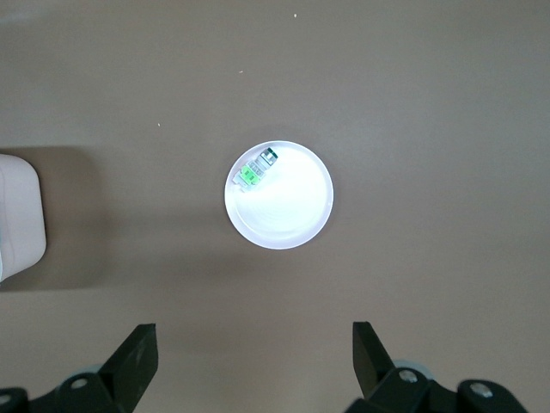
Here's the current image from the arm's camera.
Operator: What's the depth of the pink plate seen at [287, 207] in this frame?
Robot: 22.8 inches
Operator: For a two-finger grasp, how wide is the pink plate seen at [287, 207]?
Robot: 7.3 inches
